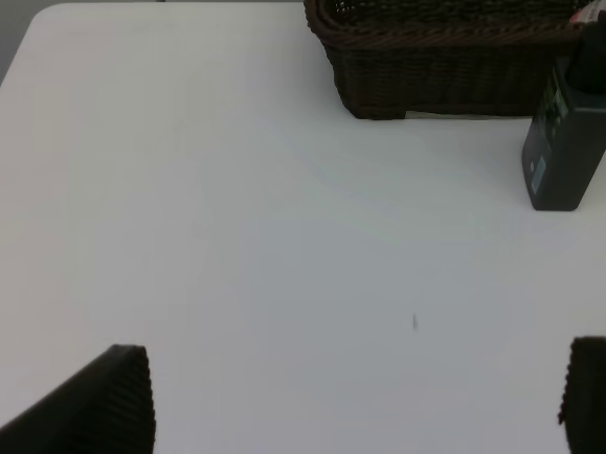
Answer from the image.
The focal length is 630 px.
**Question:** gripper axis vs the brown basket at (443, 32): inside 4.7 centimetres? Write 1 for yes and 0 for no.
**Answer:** 0

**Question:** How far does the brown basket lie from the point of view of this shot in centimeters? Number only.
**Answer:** 45.6

